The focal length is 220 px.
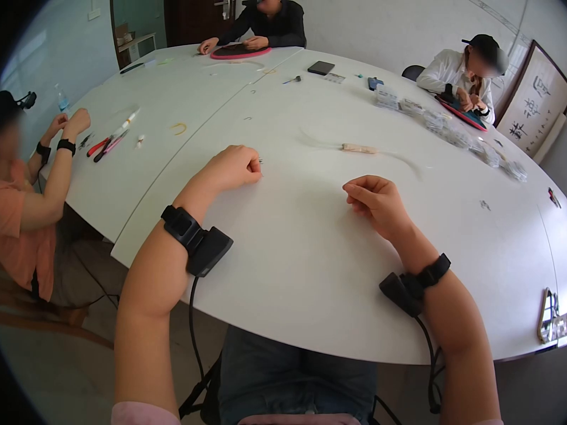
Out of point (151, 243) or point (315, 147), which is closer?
point (151, 243)

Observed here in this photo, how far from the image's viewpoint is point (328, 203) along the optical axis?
13.92 inches

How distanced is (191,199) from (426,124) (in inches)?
27.81

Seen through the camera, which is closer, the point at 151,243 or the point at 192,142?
the point at 151,243

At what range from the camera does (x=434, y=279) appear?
0.745 feet

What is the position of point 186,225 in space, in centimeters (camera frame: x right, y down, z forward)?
(-12.5, 1.6, 26.1)

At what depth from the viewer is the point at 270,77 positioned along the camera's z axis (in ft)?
2.15

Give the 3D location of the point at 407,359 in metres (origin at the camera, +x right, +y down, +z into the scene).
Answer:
(0.184, 0.229, 0.239)

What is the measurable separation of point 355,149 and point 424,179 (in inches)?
6.81

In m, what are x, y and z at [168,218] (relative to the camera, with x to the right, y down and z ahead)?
(-0.148, 0.008, 0.253)

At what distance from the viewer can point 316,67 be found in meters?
0.73

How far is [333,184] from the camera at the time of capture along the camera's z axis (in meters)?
0.38

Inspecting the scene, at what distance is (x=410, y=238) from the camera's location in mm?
264

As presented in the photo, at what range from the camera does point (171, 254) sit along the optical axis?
0.816ft

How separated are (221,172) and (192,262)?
5.03 inches

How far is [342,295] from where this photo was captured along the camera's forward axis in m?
0.28

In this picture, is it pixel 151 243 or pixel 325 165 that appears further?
pixel 325 165

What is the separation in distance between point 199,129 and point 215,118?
2.07 inches

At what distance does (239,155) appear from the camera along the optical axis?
0.31 meters

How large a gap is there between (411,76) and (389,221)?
146.7 centimetres

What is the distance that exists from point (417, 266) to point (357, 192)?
14.2cm
